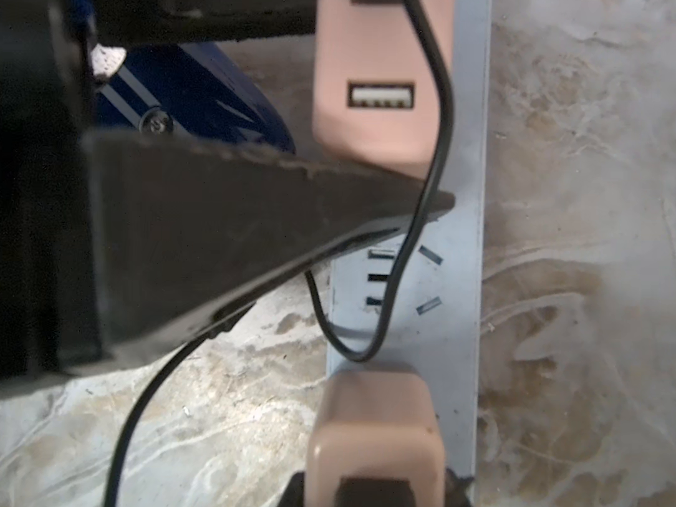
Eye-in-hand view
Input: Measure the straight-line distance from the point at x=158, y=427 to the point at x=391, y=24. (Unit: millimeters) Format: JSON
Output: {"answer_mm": 148}
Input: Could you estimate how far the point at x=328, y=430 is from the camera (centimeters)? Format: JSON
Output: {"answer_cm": 7.6}
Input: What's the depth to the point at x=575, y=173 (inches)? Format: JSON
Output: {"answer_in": 5.5}
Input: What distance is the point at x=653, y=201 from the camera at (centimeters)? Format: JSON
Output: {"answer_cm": 13.5}
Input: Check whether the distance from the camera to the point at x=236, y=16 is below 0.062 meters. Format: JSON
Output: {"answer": false}
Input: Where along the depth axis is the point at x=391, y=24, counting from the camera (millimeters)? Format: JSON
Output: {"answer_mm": 76}
